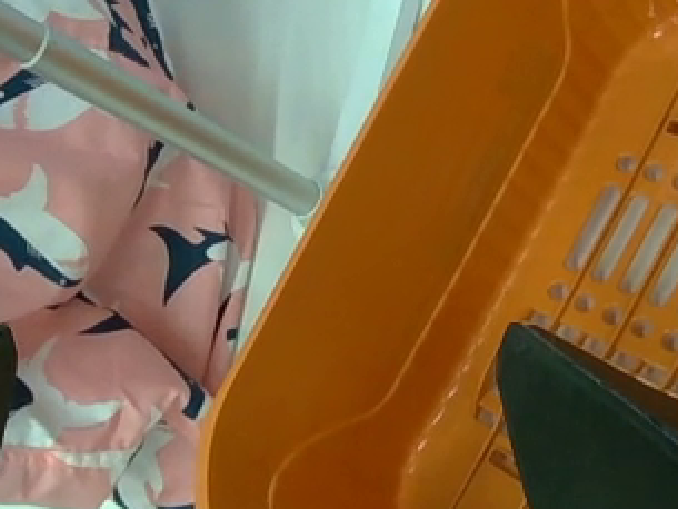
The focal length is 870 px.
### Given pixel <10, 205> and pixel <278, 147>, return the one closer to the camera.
Pixel <10, 205> is closer to the camera.

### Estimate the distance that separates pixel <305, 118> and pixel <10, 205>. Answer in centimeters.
~25.1 cm

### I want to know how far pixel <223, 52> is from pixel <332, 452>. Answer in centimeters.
I get 41.2 cm.

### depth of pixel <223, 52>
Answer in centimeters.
72.9 cm or so.

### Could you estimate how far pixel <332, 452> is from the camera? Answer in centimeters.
Depth: 43.0 cm.

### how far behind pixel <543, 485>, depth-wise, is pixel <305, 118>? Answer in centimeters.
The gap is 51.2 cm.

